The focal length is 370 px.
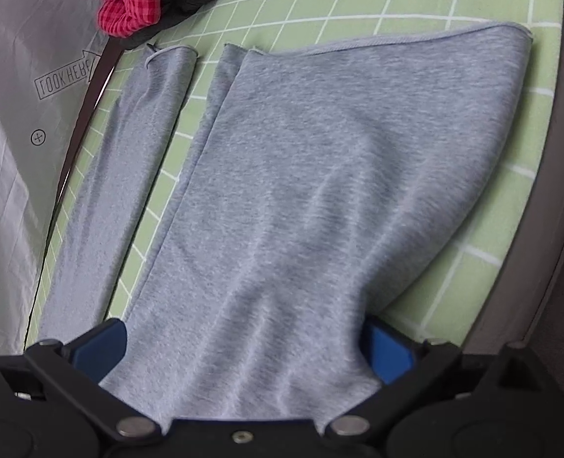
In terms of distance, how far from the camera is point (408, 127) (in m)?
0.168

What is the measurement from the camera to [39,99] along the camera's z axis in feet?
1.652

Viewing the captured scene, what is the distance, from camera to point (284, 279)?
184 mm

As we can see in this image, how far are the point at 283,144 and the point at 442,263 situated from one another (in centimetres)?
12.5

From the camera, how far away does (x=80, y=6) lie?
1.609 ft

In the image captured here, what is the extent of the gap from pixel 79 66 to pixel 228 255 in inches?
21.45

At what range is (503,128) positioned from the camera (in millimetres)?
129

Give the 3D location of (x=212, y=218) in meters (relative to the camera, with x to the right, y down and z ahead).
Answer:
(-0.047, -0.007, 0.248)

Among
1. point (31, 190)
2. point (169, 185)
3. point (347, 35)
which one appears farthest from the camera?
point (31, 190)

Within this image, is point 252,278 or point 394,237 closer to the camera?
point 394,237

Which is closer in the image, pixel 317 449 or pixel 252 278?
pixel 317 449

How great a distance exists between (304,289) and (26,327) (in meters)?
0.736

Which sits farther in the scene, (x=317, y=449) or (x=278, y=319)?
(x=278, y=319)

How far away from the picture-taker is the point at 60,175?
0.584 meters

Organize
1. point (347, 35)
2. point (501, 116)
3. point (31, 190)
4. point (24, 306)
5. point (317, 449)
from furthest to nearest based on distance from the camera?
point (24, 306) > point (31, 190) > point (347, 35) > point (501, 116) > point (317, 449)

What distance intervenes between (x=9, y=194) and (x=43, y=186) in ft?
0.231

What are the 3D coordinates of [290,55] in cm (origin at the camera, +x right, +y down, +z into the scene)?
(0.8, -12.5, 24.3)

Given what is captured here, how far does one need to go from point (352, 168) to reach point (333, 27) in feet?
0.378

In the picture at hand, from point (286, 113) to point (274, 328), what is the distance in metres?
0.134

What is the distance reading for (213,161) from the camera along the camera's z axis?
0.870 ft

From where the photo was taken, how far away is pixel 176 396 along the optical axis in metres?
0.218

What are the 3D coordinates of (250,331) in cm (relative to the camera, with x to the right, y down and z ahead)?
(-1.6, 5.5, 19.3)

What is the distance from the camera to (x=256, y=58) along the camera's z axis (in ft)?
0.857
